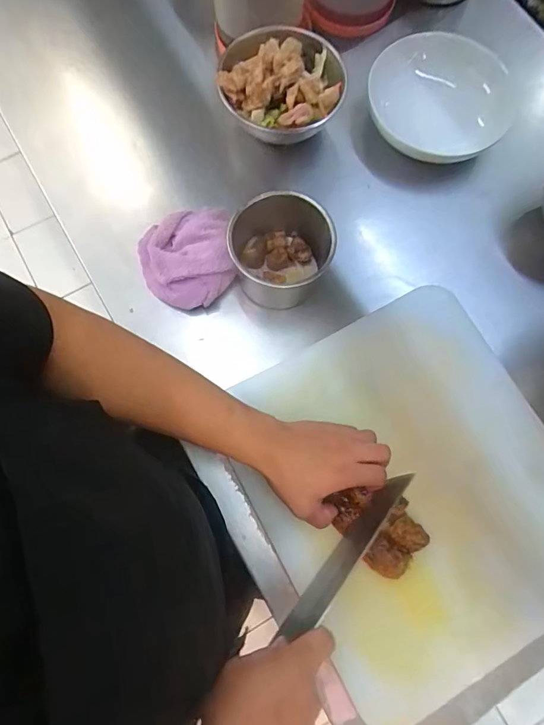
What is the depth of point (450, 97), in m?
0.575
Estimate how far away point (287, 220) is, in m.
0.486
